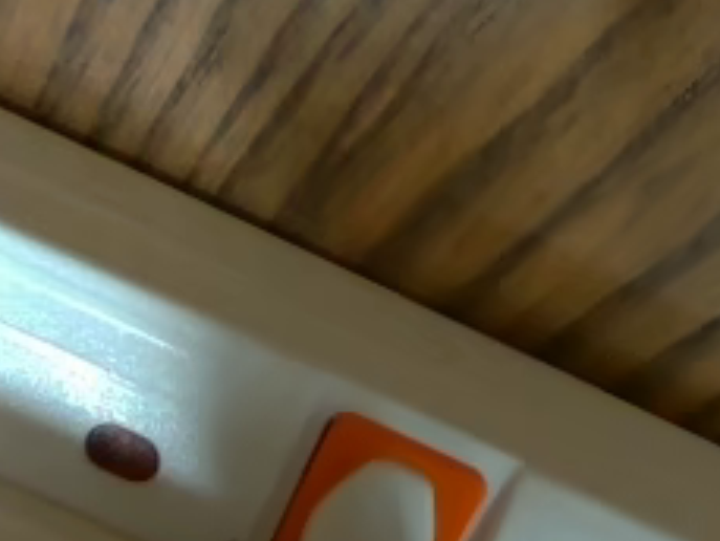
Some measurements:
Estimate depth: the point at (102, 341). 9.0 cm
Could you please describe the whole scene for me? This is a blurry close-up of a smooth, pale plastic-looking object lying against a brown wood-grain surface. The pale object has a small dark reddish oval on it and, near the bottom edge, a bright orange frame around a whitish shape. Light reflects strongly off its left side.
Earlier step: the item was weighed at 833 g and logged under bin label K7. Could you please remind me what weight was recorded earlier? 833 g
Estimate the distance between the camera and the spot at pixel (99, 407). 9.2 cm
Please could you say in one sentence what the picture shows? The picture shows a close-up of part of a glossy whitish object with an orange-framed feature, next to a wood-grain surface.
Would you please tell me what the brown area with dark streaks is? A wood-grain surface
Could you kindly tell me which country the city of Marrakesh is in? Morocco
